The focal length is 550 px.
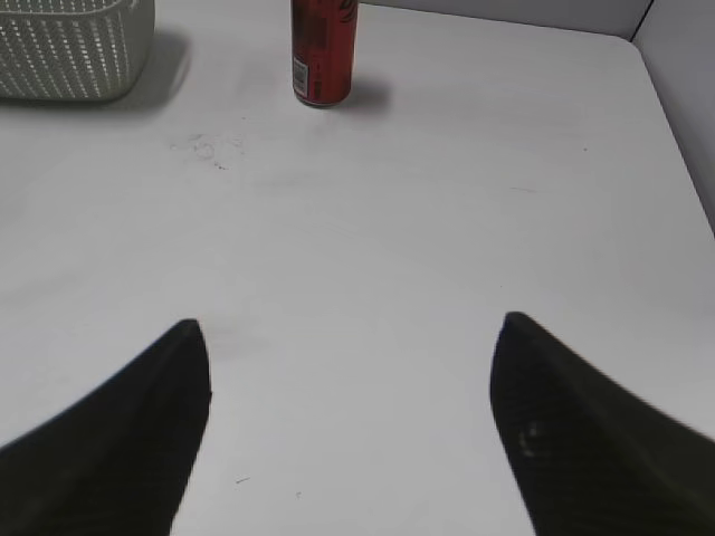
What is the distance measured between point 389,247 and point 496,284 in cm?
7.9

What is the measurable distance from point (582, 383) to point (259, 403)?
0.250 meters

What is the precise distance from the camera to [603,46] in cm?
58.7

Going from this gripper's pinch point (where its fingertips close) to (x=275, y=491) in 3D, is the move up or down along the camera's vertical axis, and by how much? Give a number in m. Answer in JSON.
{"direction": "down", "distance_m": 0.100}

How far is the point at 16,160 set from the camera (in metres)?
0.422

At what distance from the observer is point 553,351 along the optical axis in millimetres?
101

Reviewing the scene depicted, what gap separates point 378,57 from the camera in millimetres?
547

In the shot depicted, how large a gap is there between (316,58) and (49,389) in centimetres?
31.0

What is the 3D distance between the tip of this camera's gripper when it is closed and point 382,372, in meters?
0.215

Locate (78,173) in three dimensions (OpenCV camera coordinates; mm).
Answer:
(-212, -56, 417)

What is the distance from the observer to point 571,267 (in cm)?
39.2

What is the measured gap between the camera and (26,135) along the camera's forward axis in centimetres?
43.9

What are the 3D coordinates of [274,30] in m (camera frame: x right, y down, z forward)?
(-0.087, -0.222, 0.563)

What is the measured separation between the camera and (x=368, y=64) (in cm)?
53.7

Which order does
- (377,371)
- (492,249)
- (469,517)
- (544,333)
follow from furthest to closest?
(492,249)
(377,371)
(469,517)
(544,333)

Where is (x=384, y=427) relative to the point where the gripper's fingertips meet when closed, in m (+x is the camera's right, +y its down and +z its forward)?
(0.015, 0.075, 0.188)

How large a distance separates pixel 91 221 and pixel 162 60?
202mm

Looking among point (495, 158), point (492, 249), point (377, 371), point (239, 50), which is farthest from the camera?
point (239, 50)

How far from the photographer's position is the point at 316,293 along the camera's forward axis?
36.3 cm

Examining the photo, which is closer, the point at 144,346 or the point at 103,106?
the point at 144,346

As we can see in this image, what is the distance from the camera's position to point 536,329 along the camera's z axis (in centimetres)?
11.2

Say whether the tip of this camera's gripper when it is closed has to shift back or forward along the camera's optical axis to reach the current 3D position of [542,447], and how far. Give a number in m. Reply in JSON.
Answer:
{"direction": "back", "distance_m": 0.023}

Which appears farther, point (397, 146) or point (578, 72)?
point (578, 72)

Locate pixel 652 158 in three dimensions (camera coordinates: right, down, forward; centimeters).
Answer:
(25.2, -7.7, 47.6)

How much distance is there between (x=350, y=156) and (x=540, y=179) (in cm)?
15.6

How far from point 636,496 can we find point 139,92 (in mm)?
503

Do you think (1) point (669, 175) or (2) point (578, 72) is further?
(2) point (578, 72)
